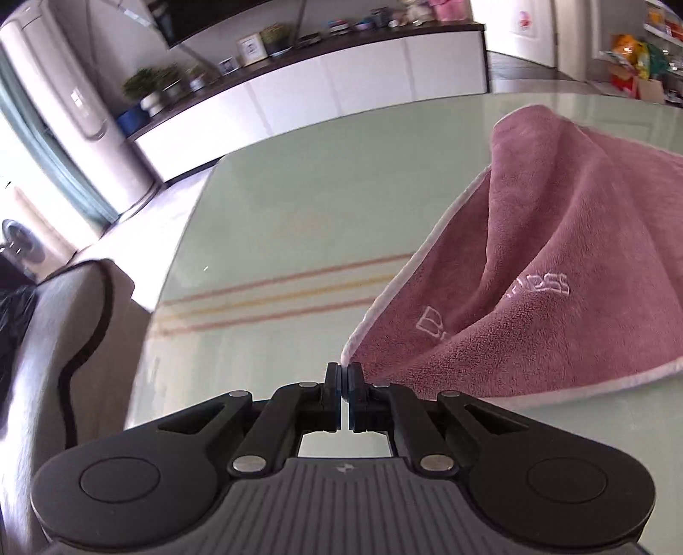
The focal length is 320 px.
- how far is pixel (245, 75) from pixel (149, 438) in real life
Answer in centimetres. A rough figure will do. Return JSON.
- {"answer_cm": 169}
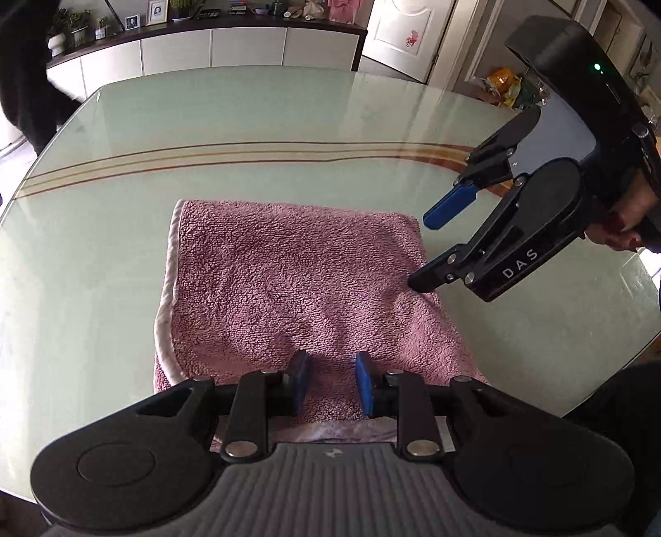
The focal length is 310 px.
- how far is pixel (101, 371) from pixel (476, 132) in real life
Answer in centimetres. A rough figure will do. Return JSON.
- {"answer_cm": 70}
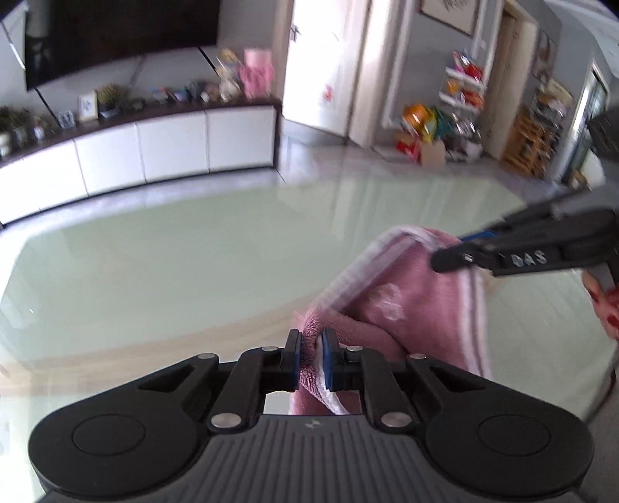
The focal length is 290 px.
- how far is pixel (178, 45) from pixel (448, 203) in real life
Answer in centimetres. A rough figure will do. Return JSON.
- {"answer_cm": 152}
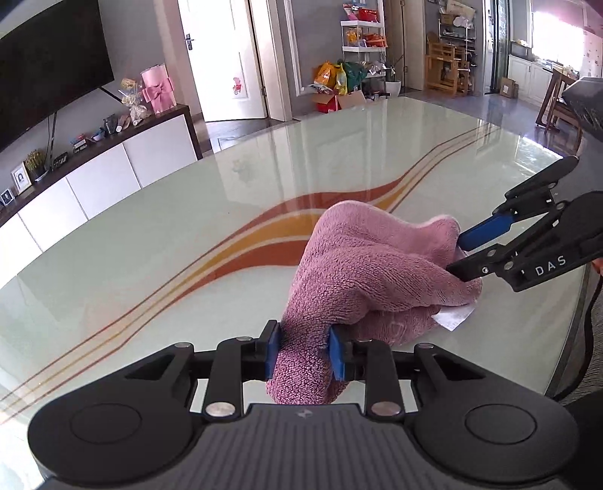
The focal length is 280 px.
- how far is pixel (472, 80) from pixel (491, 115) in real life
Answer in centimetres. A rough figure will do. Return JSON.
- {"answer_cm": 102}
